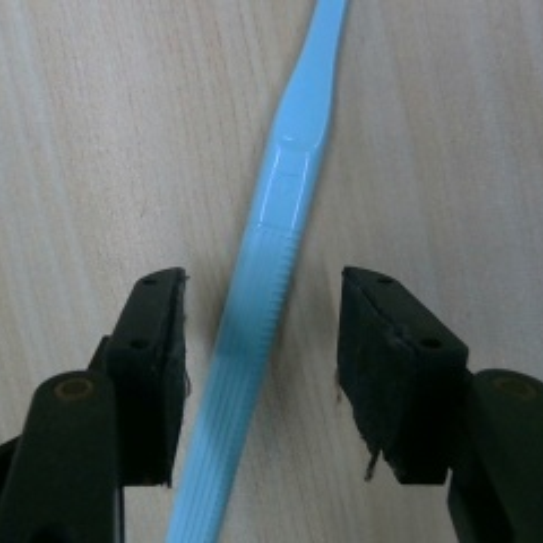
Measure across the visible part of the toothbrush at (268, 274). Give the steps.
Physical size ≈ 1.2 cm
Opposite edges: (235, 265), (287, 279)
Size in pixels = √((287 − 235)² + (279 − 265)²) = 54 px
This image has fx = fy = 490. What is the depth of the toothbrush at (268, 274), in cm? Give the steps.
Depth = focal length × physical size ÷ size in pixels = 490 × 1.2 ÷ 54 = 10.9 cm
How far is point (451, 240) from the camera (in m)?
0.111
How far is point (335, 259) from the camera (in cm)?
11.4
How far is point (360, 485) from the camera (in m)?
0.117
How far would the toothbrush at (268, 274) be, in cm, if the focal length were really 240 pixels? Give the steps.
Depth = focal length × physical size ÷ size in pixels = 240 × 1.2 ÷ 54 = 5.3 cm
